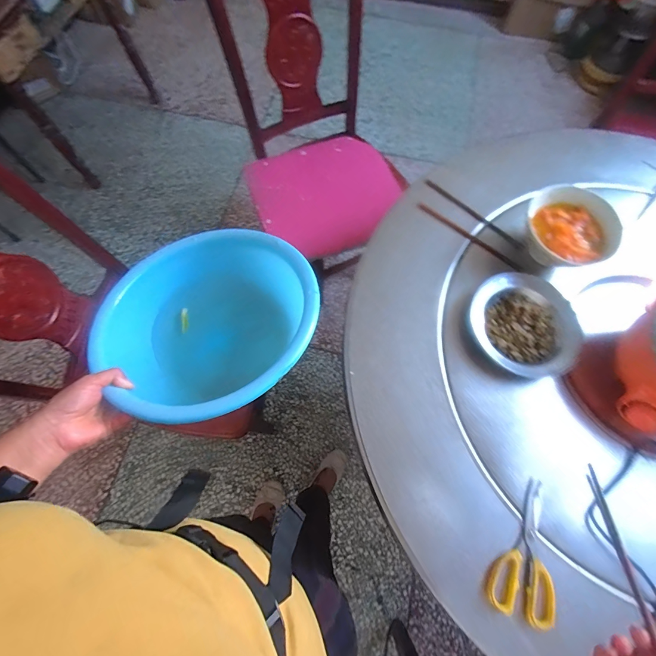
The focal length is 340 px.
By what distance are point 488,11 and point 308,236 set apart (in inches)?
74.92

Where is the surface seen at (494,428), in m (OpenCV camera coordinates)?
(0.277, 0.167, 0.565)

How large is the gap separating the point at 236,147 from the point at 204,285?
1373 millimetres

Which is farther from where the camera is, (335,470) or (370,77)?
(370,77)

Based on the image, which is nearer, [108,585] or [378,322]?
[108,585]

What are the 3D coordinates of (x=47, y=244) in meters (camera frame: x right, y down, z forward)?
(-1.210, -0.361, 1.467)

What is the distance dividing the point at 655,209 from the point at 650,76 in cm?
85.3

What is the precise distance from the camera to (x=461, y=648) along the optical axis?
1.048 meters

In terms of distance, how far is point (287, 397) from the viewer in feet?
4.242

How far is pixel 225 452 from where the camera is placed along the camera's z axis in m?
1.221

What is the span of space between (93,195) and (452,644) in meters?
2.231

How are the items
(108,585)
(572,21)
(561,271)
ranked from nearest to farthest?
(108,585) < (561,271) < (572,21)

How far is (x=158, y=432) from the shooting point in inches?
48.78

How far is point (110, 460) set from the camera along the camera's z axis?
1212 mm

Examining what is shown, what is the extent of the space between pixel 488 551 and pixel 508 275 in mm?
465

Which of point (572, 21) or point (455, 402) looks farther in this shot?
point (572, 21)

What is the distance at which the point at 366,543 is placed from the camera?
1.137 m

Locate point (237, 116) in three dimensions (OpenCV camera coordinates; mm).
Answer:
(-456, -1067, 1717)

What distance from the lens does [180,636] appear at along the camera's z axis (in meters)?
0.175

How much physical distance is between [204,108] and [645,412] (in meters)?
2.117

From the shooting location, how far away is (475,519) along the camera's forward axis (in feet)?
1.722

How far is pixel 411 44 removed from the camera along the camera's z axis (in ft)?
6.214

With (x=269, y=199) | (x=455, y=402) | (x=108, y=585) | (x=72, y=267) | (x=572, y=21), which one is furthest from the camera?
(x=572, y=21)
